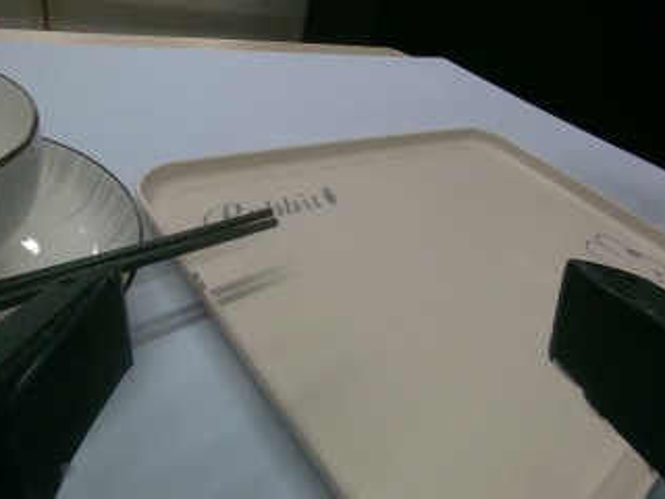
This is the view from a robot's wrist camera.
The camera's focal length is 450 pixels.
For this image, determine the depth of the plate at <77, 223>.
About 20.2 cm.
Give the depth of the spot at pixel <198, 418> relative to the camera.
About 16.3 cm.
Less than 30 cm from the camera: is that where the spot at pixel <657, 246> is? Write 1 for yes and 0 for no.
0
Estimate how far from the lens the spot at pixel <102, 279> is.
About 8.0 cm.
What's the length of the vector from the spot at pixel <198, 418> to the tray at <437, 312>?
About 13.9 cm.
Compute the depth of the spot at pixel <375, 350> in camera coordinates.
About 21.4 cm.
